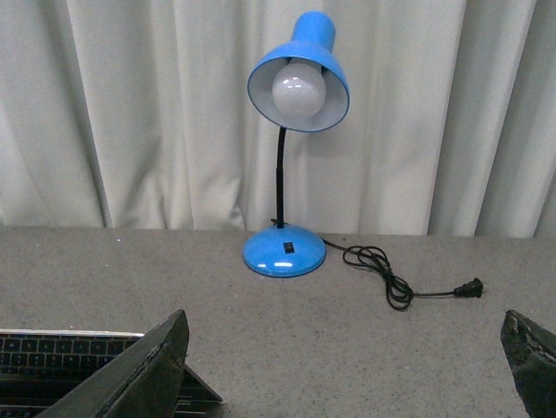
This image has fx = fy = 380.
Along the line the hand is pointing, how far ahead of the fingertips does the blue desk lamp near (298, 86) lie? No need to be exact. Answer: Roughly 35 cm.
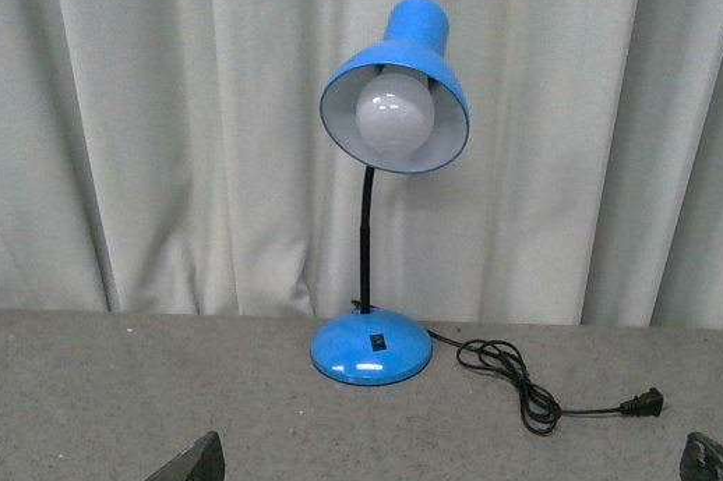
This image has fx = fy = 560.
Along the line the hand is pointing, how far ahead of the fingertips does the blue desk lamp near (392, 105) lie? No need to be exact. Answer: Roughly 35 cm.
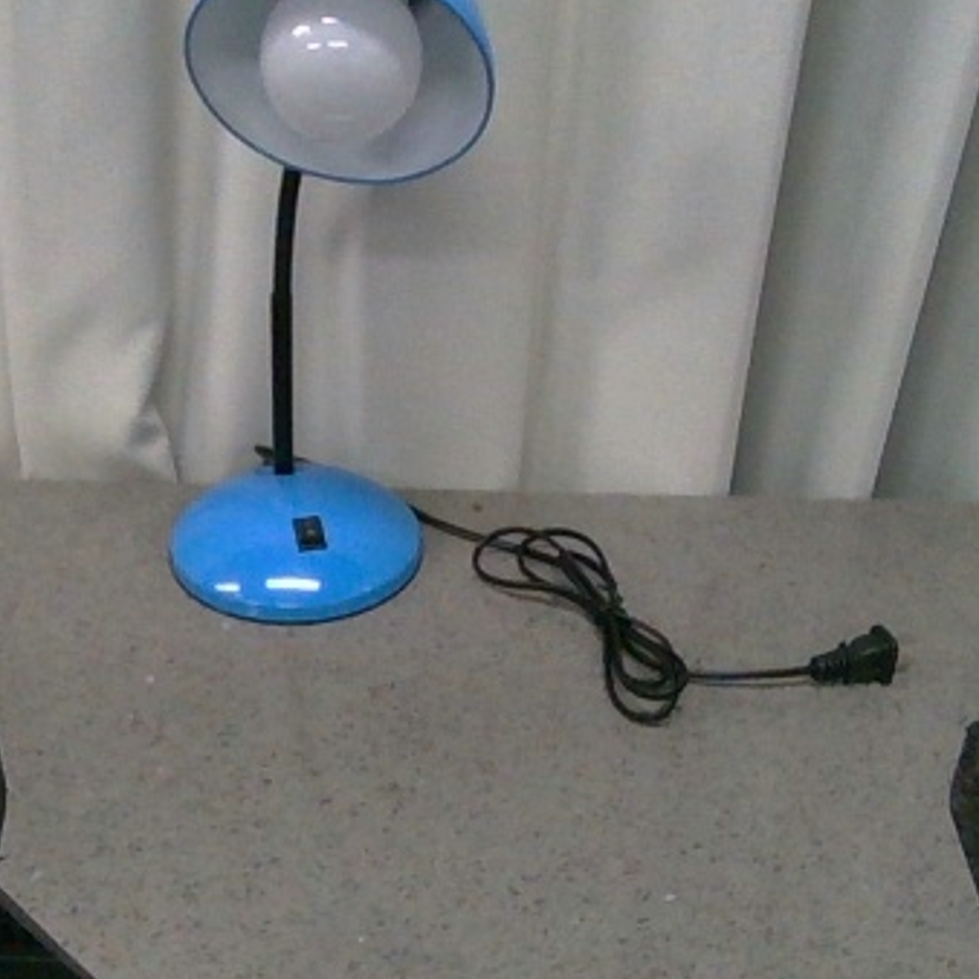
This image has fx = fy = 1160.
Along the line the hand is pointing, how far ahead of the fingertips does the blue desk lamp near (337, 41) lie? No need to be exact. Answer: Roughly 35 cm.
